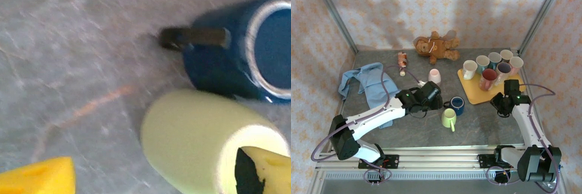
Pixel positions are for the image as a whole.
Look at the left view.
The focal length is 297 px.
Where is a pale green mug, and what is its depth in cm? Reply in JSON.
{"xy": [203, 147], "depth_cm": 18.0}
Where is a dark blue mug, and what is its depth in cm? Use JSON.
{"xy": [267, 49], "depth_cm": 20.8}
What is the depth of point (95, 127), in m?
0.25
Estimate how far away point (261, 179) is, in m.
0.07
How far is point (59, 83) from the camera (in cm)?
24.2
